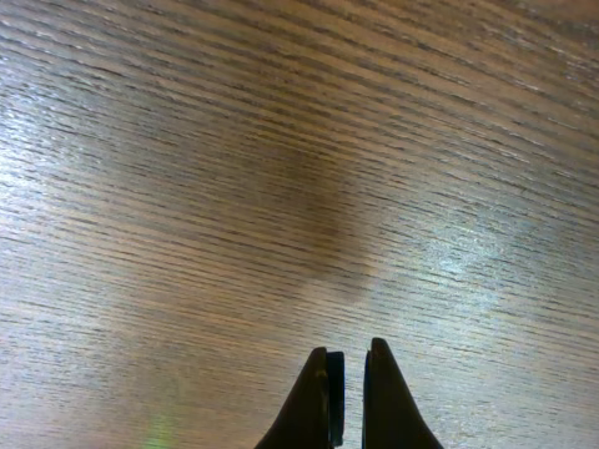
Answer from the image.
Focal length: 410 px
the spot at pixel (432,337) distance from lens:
11 cm.
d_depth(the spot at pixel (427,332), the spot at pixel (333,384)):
2 cm.
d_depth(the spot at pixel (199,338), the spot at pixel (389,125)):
4 cm.
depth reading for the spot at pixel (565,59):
6 cm.
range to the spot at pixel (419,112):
7 cm.
